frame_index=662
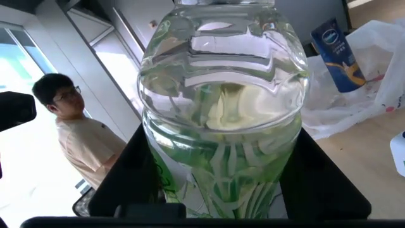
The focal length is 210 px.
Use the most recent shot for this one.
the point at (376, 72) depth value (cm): 48.9
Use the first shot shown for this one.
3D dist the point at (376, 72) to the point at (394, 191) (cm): 34.4
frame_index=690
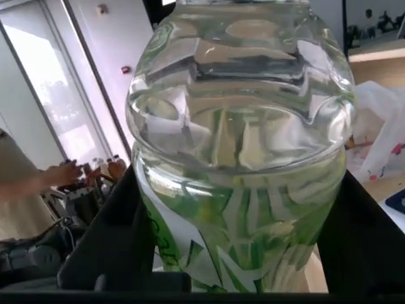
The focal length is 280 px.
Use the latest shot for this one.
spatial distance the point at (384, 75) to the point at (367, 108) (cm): 35.2
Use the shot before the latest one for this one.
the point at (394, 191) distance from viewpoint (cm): 26.3
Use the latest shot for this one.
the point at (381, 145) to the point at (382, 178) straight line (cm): 6.2
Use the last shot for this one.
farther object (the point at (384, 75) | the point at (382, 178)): point at (384, 75)
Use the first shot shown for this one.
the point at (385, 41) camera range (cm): 45.6
